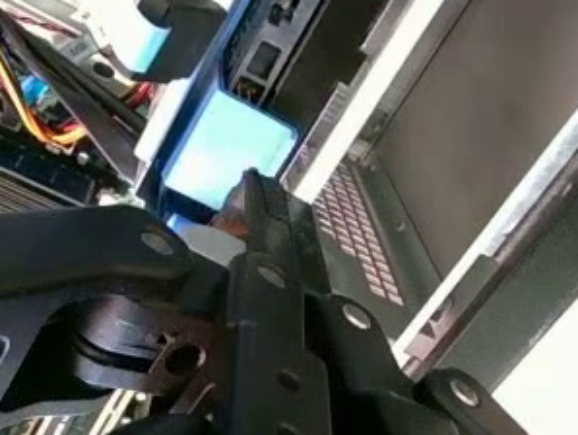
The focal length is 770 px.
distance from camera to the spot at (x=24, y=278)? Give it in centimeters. 9.0 centimeters.
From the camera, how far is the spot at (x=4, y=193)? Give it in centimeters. 31.9 centimeters.
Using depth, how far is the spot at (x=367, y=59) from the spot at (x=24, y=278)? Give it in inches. 4.5 inches.
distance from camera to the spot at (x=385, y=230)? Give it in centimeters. 28.3 centimeters.
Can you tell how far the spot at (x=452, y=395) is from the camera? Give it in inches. 4.7 inches.
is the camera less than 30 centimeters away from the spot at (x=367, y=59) Yes.
